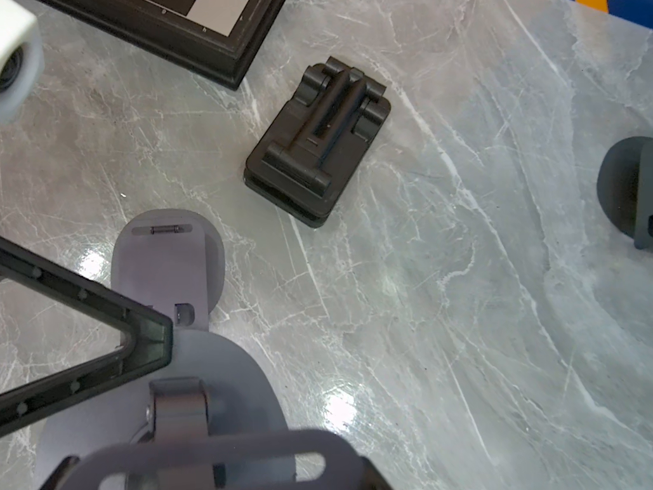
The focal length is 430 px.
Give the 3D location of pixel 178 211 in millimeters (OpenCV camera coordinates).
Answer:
(-112, -24, 304)

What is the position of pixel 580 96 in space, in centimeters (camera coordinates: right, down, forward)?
(19.3, -11.1, 40.3)

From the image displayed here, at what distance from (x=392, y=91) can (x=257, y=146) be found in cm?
12.8

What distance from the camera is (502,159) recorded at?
374 mm

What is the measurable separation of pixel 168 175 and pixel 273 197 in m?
0.08

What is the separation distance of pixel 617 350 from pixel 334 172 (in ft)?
0.72

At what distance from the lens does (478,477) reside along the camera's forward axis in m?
0.31

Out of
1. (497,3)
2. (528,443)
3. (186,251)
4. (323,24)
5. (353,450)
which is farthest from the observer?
(497,3)

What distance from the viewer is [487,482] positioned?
0.31 metres

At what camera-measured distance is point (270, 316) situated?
30.2cm

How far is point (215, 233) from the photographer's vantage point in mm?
307

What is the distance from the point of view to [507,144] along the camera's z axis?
37.8 cm

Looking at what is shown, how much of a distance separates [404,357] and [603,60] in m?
0.29

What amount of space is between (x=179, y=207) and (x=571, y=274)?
285mm

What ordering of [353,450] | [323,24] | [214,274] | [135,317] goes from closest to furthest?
[353,450]
[135,317]
[214,274]
[323,24]

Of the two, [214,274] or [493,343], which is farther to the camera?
[493,343]

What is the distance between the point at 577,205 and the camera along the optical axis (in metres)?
0.38

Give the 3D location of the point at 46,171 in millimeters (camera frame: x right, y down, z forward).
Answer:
(-216, -53, 289)

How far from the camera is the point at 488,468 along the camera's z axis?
310 millimetres

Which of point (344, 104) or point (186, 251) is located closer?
point (186, 251)

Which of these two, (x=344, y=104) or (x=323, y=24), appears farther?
(x=323, y=24)

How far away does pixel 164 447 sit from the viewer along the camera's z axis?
75 millimetres

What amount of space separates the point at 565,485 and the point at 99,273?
331mm
